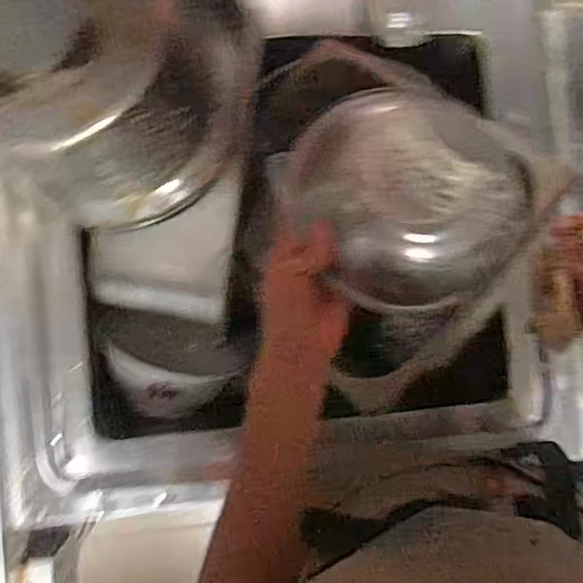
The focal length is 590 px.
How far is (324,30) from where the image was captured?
2.149 ft

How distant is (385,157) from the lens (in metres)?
0.428

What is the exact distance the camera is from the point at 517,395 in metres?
0.651

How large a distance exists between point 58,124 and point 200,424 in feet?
1.221

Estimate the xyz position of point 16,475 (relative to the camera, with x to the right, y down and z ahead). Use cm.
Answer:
(-26.7, 17.9, 57.1)

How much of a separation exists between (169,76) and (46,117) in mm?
94

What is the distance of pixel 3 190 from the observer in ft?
1.843

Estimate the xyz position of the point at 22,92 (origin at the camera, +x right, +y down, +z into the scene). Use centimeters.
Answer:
(-18.3, -13.5, 40.0)

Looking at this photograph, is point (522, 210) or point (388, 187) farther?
point (522, 210)

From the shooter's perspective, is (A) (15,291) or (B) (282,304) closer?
(B) (282,304)

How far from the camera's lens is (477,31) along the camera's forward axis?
0.623m

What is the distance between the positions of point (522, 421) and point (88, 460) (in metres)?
0.465

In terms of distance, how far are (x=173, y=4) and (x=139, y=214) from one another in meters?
0.206

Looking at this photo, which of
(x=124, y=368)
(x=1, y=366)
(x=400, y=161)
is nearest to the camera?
(x=400, y=161)

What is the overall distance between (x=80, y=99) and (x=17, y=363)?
0.948 feet

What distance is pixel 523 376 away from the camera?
65.1cm

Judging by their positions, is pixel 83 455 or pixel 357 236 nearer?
pixel 357 236

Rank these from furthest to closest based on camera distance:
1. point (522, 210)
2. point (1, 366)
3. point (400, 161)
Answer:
point (1, 366)
point (522, 210)
point (400, 161)

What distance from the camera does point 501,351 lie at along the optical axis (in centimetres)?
64.9

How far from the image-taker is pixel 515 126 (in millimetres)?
640

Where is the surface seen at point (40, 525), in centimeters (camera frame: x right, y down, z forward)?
(-25.1, 23.4, 58.8)

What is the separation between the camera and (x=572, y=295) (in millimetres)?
431

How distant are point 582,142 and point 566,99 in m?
0.051
